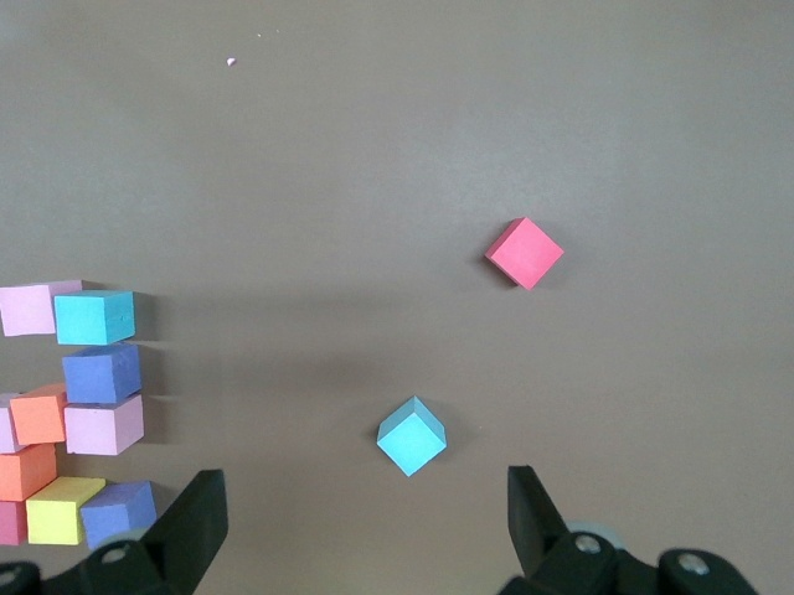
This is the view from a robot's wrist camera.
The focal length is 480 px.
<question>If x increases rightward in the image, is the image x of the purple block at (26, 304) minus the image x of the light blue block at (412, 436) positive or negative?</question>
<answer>negative</answer>
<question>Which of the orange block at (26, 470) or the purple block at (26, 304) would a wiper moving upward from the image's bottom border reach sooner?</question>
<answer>the orange block</answer>
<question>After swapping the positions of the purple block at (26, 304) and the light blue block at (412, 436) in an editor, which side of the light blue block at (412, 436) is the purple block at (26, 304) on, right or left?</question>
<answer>right</answer>
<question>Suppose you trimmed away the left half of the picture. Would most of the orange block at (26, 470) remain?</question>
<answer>no</answer>
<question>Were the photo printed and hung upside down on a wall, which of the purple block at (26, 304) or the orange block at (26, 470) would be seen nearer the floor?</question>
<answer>the purple block</answer>
